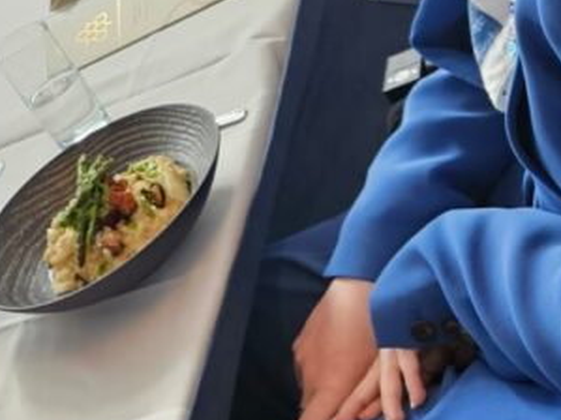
Input: I'd like the distance from the camera to the black ceramic bowl at <55, 190>.
(1) 0.46m
(2) 0.21m
(3) 0.99m
Output: 3
Input: So how long's the plated food at <111, 216>?
(1) 0.22m
(2) 0.13m
Output: 2
Input: How far back from the lens is the plated food at <111, 216>?
(1) 1.47m
(2) 0.88m
(3) 2.45m
(4) 4.09m
Output: 2
